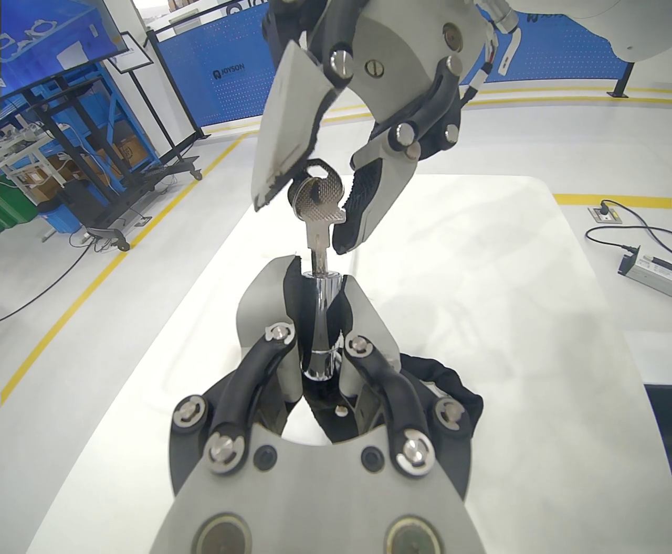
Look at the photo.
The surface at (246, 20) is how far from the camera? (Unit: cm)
About 211 centimetres

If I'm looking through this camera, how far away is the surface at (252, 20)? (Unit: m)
About 2.11 metres

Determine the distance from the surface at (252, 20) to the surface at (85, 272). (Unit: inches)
About 100 inches

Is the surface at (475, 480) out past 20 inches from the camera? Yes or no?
No

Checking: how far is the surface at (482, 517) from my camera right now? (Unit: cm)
About 20 centimetres

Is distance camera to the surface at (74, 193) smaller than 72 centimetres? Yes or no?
No

